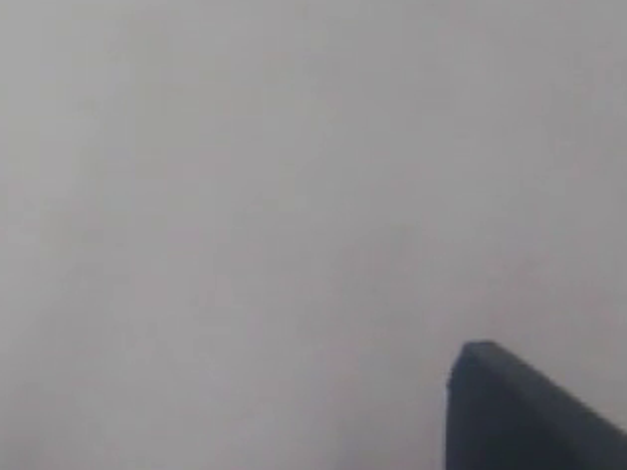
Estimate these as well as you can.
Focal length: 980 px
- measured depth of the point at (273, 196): 262 mm
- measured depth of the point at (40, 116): 261 mm
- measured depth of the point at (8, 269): 246 mm
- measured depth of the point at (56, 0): 273 mm
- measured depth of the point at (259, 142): 266 mm
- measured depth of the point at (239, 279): 253 mm
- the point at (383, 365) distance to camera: 251 mm
